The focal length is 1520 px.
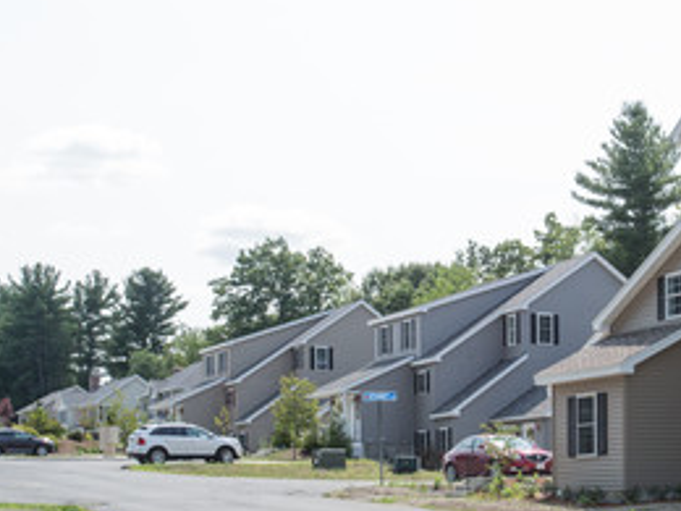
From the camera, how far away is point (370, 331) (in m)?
76.7

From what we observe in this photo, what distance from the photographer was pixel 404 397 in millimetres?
60751

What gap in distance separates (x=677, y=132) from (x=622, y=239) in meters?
44.6

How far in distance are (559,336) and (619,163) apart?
2227cm

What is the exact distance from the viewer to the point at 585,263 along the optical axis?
57.8 meters

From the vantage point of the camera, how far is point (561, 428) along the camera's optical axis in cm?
3456

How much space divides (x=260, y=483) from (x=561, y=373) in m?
9.96

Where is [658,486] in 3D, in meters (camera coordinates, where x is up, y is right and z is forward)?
(-4.85, 6.68, 31.59)

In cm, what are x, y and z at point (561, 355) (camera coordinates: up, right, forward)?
(-380, 843, 5759)

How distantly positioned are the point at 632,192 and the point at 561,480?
45.0m

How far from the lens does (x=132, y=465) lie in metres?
56.9

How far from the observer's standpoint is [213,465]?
54.8m

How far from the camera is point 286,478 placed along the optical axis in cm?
4485

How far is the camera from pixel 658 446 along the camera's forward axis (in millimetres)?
31922

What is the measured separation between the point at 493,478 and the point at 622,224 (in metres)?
44.8

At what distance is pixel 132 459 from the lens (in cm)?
6444

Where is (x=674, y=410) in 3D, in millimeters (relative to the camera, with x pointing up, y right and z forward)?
(-3331, 7162, 32231)
